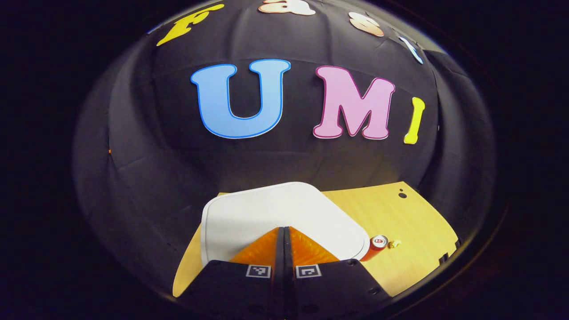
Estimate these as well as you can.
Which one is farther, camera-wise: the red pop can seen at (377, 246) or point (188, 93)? Point (188, 93) sits farther back.
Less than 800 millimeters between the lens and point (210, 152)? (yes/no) Yes
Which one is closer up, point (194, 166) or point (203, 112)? Point (203, 112) is nearer the lens.
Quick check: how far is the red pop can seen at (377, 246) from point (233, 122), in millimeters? 622 millimeters or so.
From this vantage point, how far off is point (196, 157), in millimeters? Roughly 518 millimeters from the viewpoint.
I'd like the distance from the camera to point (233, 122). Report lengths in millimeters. Point (233, 122) sits about 438 millimeters away.
